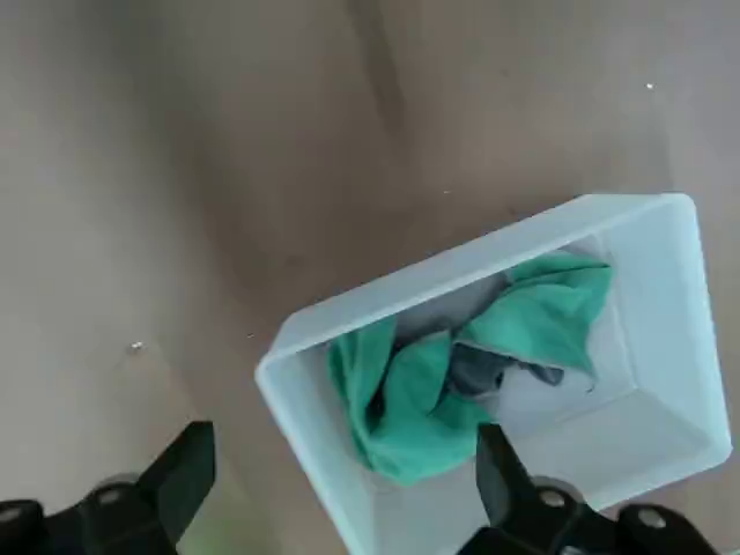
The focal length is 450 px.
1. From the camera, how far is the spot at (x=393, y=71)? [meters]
Around 0.341 meters.
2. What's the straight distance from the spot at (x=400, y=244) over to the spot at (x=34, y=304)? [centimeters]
They're about 31.0 centimeters apart.
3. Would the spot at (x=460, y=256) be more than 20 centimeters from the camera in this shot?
Yes
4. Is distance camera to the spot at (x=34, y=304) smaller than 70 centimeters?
Yes
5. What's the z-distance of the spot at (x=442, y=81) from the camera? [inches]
13.6 inches or so.
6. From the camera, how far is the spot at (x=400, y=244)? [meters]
Depth: 0.387 meters.
